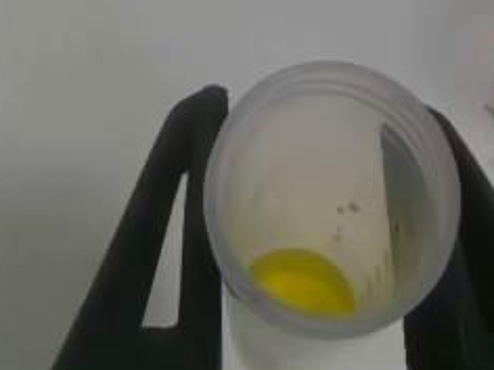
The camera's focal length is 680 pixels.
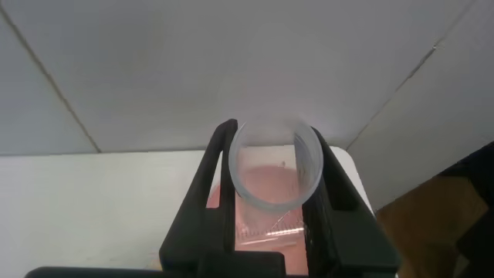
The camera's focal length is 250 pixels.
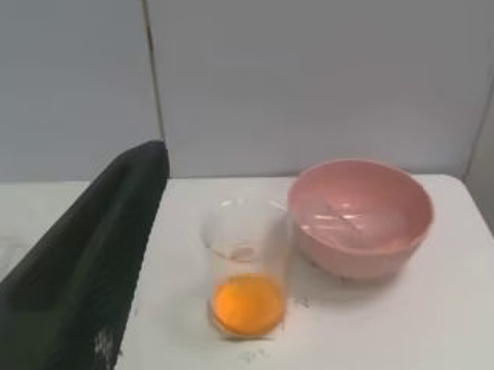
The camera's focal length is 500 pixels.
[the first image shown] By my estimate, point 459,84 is 32.3 cm from the camera.
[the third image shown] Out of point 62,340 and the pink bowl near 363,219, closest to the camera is point 62,340.
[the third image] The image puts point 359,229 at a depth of 55.2 cm.
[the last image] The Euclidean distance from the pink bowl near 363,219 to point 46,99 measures 38.0 cm.
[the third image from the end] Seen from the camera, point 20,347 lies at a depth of 27.0 cm.
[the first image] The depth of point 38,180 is 29.1 cm.
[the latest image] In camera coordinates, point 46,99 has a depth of 59.1 cm.
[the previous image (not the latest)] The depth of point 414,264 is 101.1 cm.
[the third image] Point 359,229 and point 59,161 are 37.2 cm apart.
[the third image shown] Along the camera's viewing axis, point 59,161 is 64.3 cm out.
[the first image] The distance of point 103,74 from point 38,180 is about 5.7 cm.
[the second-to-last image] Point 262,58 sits 25.5 cm from the camera.
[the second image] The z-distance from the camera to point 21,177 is 32.4 cm.
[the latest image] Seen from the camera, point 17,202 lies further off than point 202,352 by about 17.9 cm.
